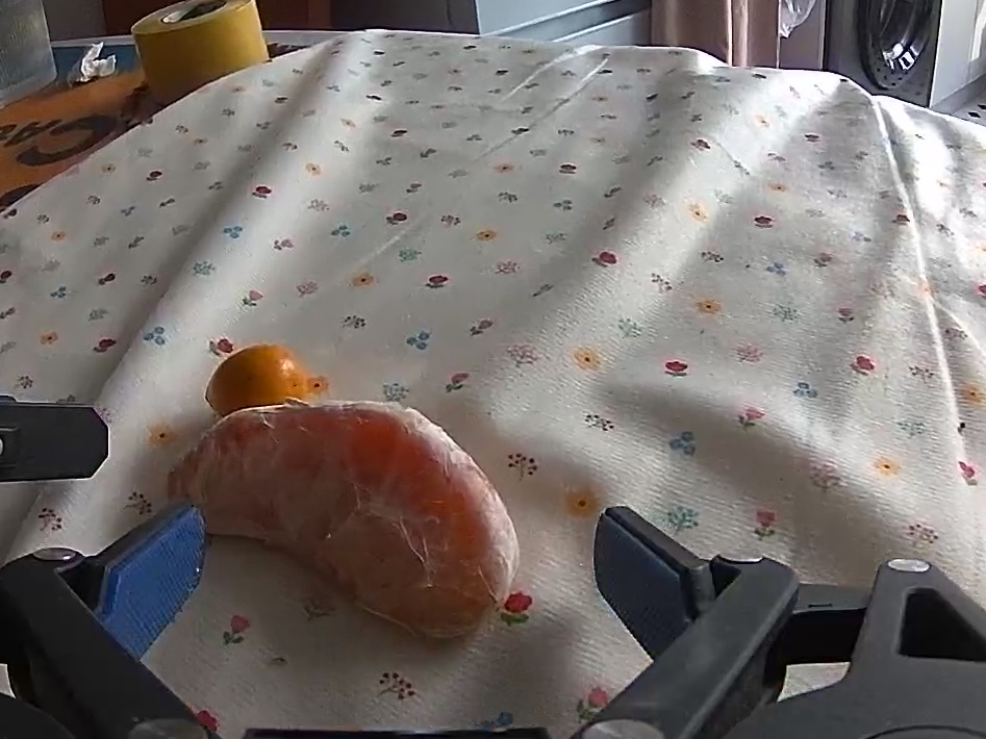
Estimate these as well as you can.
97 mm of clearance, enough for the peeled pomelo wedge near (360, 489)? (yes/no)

Yes.

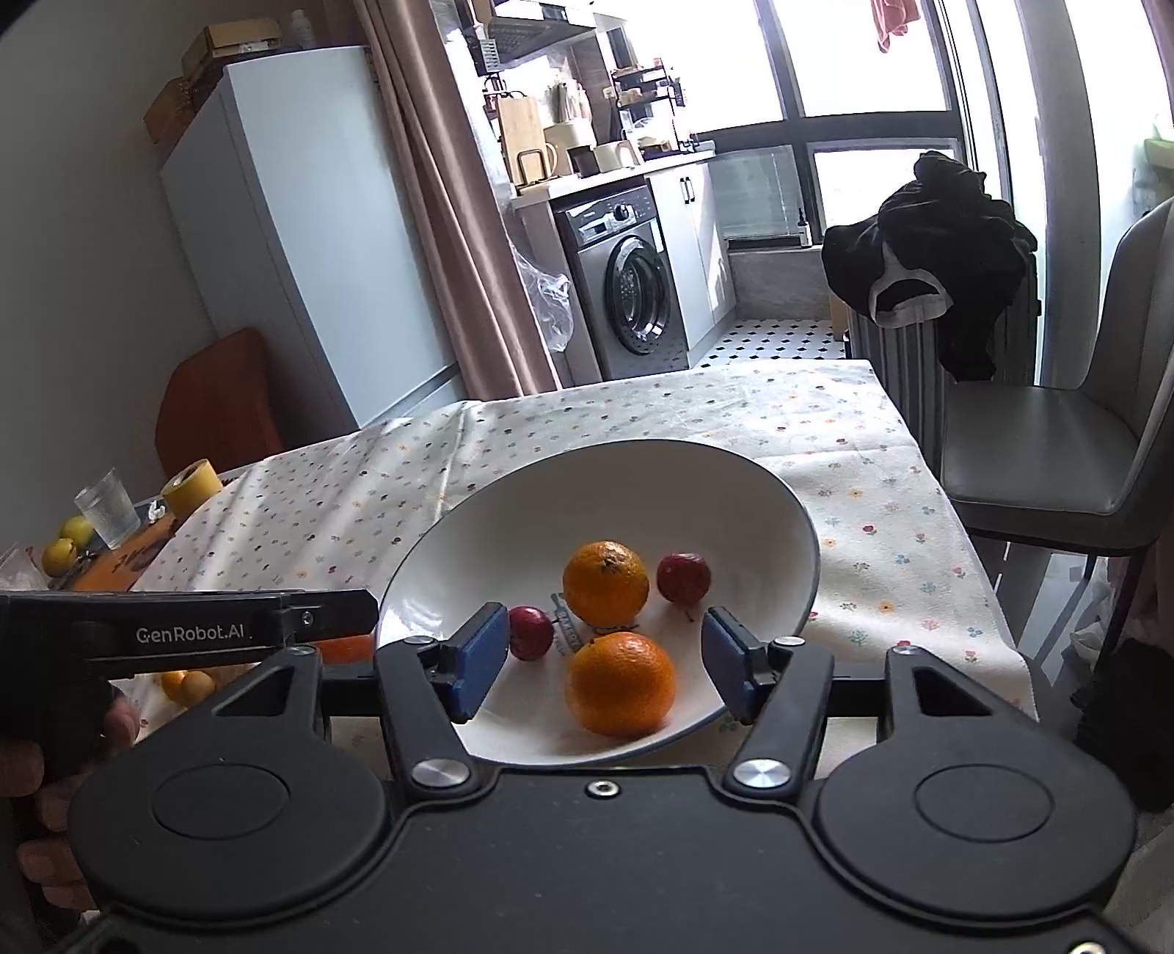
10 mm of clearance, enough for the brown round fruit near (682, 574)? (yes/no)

No.

